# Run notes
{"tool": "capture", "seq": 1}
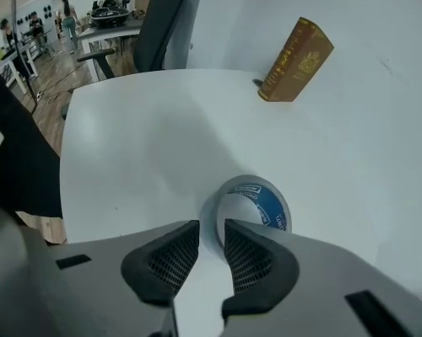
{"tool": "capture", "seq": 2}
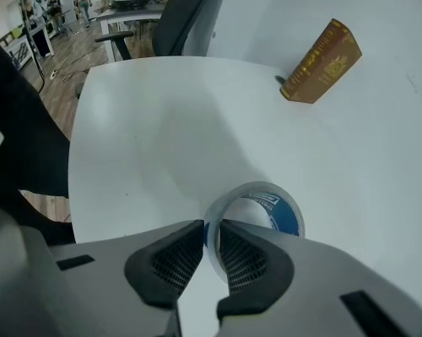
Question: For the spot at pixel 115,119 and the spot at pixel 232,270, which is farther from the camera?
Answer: spot at pixel 115,119

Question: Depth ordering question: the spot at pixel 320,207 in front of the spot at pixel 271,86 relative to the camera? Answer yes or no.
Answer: Yes

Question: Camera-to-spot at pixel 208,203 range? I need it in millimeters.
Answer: 147

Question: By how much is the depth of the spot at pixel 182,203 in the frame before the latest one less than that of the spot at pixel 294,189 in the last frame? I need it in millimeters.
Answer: 31

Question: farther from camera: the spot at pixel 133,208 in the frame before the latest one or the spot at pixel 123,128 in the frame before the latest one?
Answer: spot at pixel 123,128 in the frame before the latest one

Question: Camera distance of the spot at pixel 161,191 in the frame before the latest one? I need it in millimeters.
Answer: 147

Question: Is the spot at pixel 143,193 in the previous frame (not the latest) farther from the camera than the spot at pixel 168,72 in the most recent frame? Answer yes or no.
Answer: No

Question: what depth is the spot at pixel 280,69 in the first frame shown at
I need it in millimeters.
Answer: 225

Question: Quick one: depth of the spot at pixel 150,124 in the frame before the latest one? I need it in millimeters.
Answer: 182

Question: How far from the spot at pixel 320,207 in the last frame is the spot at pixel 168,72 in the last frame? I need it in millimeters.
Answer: 385

